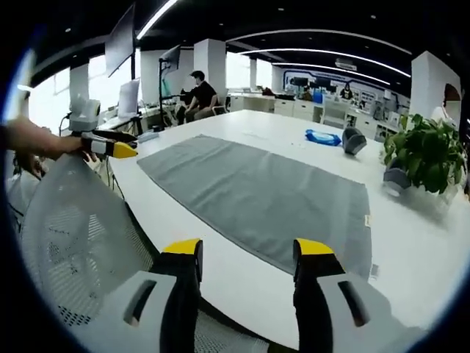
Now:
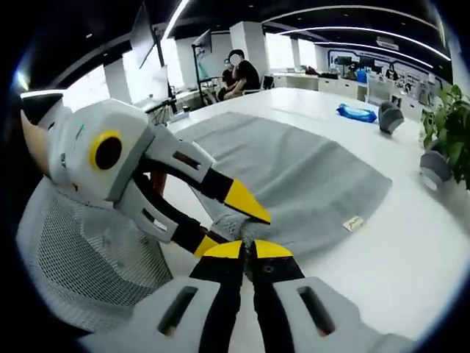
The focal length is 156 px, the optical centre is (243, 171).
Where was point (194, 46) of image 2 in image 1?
[161, 60]
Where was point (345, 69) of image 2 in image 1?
[301, 90]
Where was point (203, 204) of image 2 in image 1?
[218, 235]
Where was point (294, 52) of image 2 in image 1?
[251, 72]
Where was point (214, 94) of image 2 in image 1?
[172, 112]
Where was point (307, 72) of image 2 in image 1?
[264, 93]
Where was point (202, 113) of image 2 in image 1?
[172, 134]
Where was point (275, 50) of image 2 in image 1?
[233, 69]
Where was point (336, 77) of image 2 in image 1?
[293, 98]
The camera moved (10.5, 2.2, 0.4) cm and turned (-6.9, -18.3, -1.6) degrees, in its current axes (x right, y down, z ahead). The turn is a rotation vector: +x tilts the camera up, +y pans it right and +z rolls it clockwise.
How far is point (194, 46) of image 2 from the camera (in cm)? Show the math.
Same point in image 1: (161, 60)
Lens distortion: too large to triangulate
Depth by eye ≈ 149.4 cm
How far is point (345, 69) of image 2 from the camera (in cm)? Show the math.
Same point in image 1: (301, 90)
Lens distortion: too large to triangulate
Depth by eye ≈ 370.1 cm
